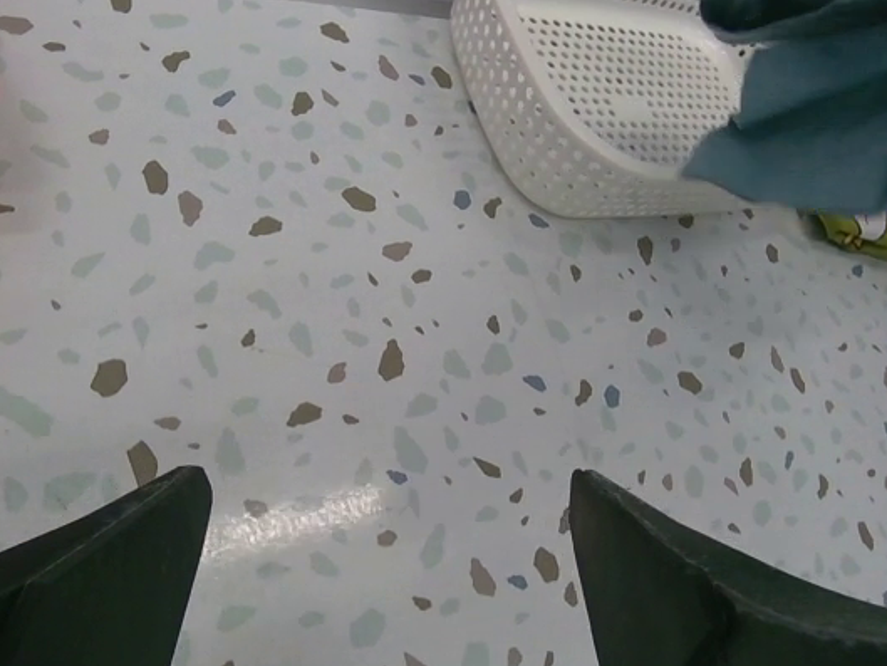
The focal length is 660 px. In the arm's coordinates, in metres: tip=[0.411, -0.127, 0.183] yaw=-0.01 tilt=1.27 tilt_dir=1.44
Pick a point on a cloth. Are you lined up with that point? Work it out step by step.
Cloth: at (839, 130)
Going straight down, the gripper lands at: (259, 568)
Offset right in the image ~ 0.209 m
Offset up in the image ~ 0.179 m
Image right, in the arm's axes = (cos(yaw), sin(yaw)) = (cos(-0.01), sin(-0.01)) = (1.000, -0.010)
Image up, in the arm's axes = (-sin(yaw), cos(yaw)) = (0.010, 1.000)
Move = offset right * image right + offset up * image up = 0.209 * (1.000, -0.010) + 0.179 * (0.010, 1.000) = (0.211, 0.177) m
Target = tip + move = (0.411, -0.127) + (0.211, 0.177) = (0.622, 0.050) m
Distance to move = sqrt(0.211**2 + 0.177**2) = 0.275 m
Lined up (within 0.02 m)? 0.275 >= 0.02, so no
